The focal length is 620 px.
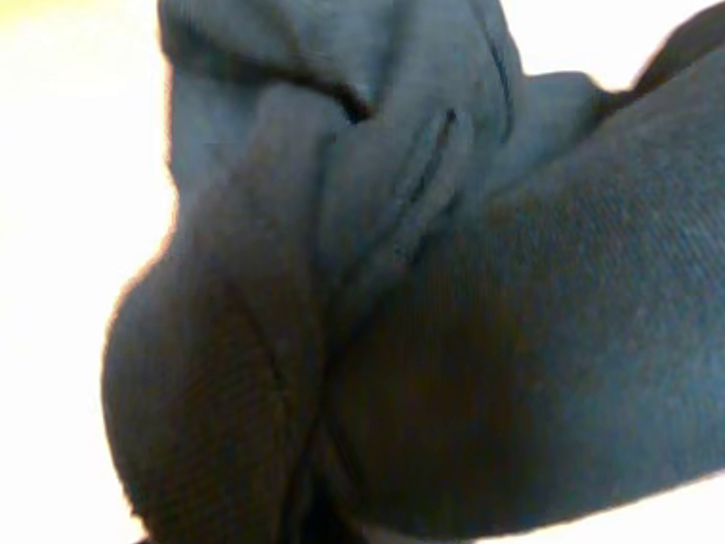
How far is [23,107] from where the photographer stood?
352 mm

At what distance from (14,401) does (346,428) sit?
305 mm

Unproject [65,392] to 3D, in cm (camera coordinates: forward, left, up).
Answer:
(34.5, 17.5, -7.1)

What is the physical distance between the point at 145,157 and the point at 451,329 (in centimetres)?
27.2

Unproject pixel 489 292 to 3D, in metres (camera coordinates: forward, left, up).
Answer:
(0.130, -0.025, -0.004)

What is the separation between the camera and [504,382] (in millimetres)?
126

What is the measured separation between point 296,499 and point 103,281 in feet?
1.00

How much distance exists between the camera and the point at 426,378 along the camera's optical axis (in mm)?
129

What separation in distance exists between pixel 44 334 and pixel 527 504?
31.2cm

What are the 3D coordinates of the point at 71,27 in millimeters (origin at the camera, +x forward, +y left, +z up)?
(352, 175, 148)

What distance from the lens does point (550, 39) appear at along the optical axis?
0.34m

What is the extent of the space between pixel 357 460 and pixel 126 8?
0.33 metres

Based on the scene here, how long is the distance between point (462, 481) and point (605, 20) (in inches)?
11.54

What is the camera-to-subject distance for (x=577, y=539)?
33.3cm

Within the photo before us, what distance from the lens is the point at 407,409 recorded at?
0.420 feet

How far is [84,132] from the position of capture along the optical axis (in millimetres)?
350

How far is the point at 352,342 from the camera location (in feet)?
0.44

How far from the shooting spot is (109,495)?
1.122 ft
